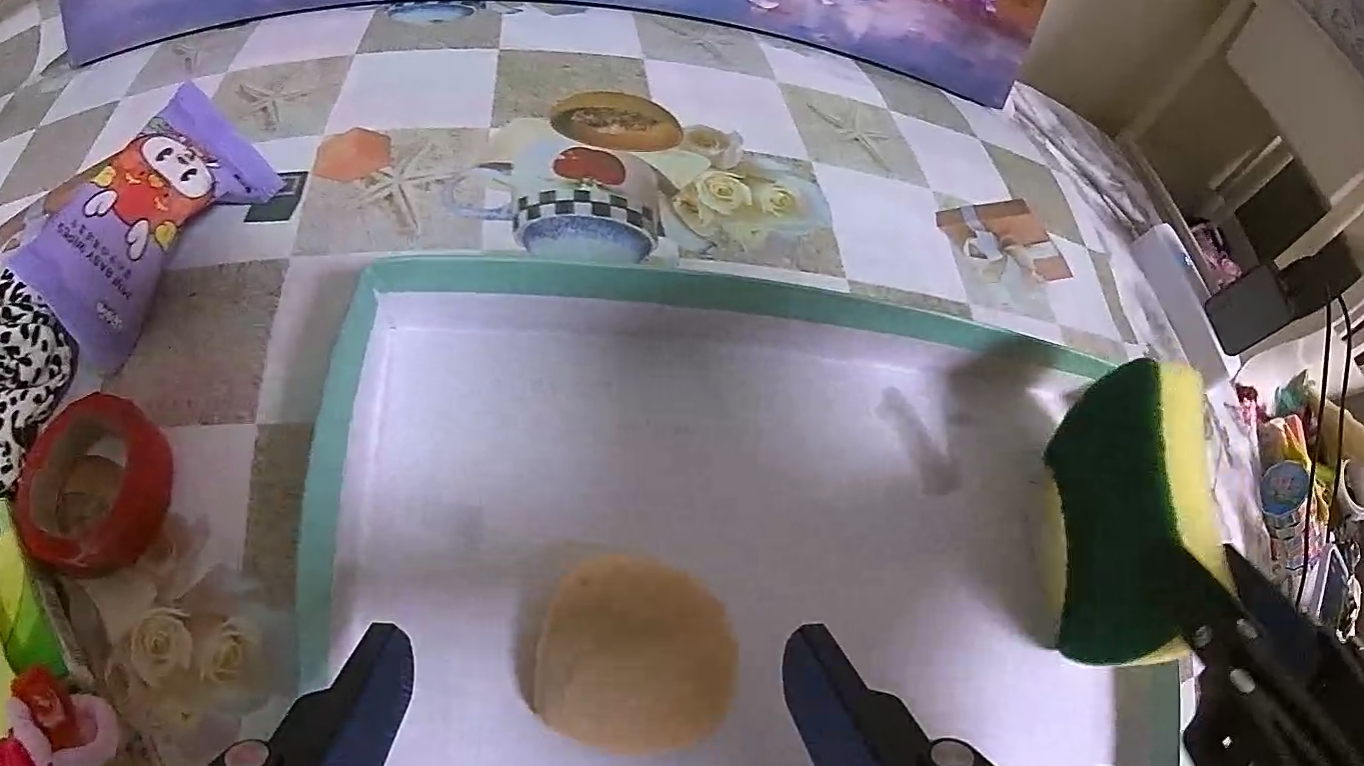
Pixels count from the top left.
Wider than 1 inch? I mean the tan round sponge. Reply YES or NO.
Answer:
YES
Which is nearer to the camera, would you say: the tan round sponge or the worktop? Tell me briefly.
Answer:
That's the tan round sponge.
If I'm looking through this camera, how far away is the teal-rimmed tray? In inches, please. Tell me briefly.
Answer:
The depth is 5.4 inches.
